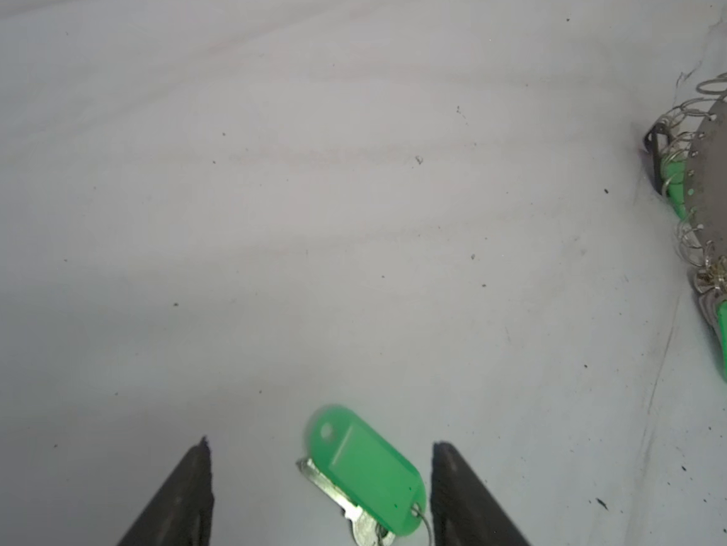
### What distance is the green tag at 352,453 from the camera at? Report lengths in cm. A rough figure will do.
15

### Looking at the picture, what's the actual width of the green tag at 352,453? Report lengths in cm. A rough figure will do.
2

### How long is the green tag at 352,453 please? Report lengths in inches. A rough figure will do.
2

